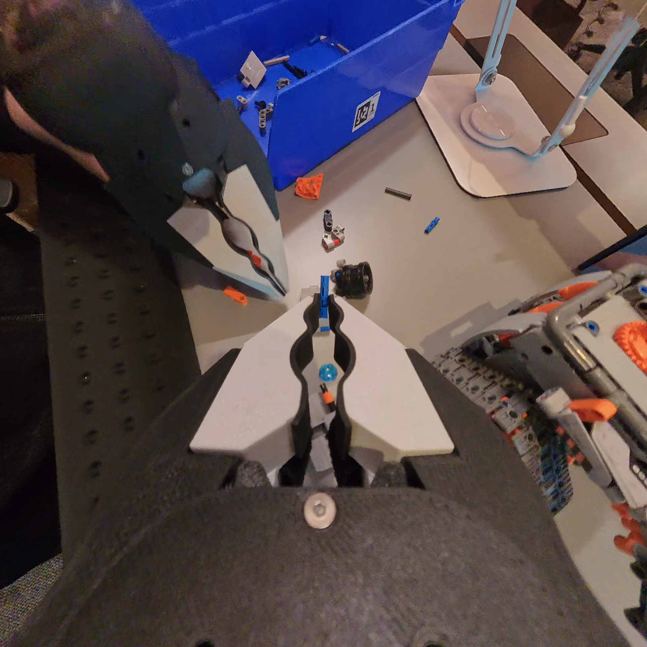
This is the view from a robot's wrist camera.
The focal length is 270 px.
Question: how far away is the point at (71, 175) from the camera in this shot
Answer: 0.259 meters

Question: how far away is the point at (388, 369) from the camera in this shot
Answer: 0.086 meters

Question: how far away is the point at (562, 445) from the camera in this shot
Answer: 0.166 meters

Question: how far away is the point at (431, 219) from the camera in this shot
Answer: 0.308 meters

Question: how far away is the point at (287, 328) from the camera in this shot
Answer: 0.105 meters

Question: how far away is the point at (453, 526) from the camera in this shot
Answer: 0.047 meters

